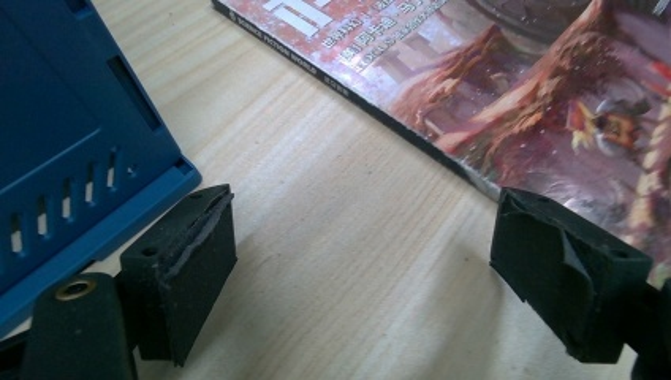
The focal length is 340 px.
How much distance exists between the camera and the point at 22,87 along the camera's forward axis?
0.223 feet

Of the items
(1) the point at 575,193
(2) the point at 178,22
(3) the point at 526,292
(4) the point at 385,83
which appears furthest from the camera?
(2) the point at 178,22

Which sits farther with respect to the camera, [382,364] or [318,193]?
[318,193]

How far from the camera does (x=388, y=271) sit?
0.10 meters

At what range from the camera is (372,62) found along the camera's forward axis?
0.14 m

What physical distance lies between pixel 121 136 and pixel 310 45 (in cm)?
8.1

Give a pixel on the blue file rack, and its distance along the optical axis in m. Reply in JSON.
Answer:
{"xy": [72, 143], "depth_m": 0.082}

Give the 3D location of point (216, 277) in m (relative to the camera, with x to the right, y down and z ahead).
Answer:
(-0.028, 0.020, 0.080)

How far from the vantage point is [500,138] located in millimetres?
120

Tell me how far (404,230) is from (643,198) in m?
0.08

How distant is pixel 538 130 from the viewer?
0.399ft

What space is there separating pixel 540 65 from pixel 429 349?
0.387 feet

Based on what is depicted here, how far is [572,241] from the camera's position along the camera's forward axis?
2.63 inches

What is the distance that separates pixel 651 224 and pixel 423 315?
78 millimetres

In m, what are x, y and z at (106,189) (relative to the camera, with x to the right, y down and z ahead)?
(-0.065, 0.000, 0.097)

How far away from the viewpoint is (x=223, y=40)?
14.9cm

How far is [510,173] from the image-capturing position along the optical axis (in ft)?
0.37

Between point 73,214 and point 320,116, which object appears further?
point 320,116
